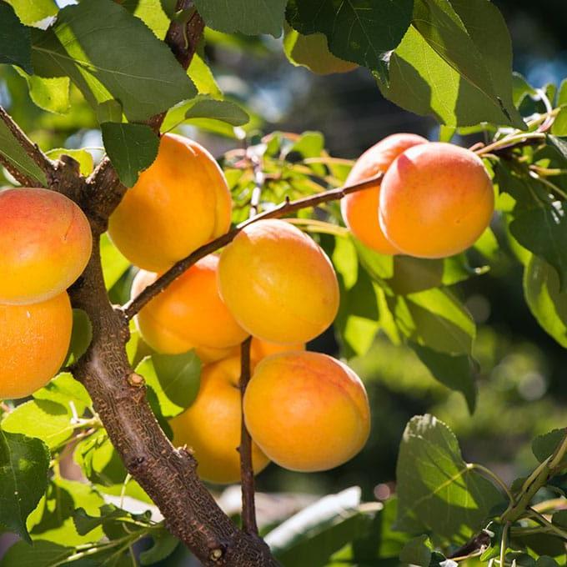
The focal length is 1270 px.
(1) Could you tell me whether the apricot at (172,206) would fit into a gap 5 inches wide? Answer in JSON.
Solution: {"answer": true}
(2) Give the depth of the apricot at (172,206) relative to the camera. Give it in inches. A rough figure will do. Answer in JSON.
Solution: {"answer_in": 19}
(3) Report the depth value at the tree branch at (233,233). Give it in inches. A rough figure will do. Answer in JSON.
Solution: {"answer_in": 19}
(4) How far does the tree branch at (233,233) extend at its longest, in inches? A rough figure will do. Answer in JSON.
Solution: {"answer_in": 4}
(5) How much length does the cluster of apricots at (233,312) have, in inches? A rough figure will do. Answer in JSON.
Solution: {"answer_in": 5}
